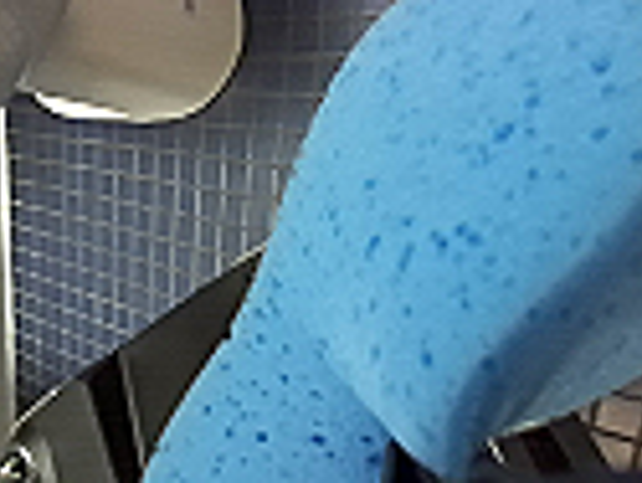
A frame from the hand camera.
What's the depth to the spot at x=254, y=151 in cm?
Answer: 67.7
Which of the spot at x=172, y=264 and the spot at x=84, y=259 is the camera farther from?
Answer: spot at x=84, y=259
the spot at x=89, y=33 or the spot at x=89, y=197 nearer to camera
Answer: spot at x=89, y=33
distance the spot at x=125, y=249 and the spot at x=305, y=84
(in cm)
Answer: 47.3
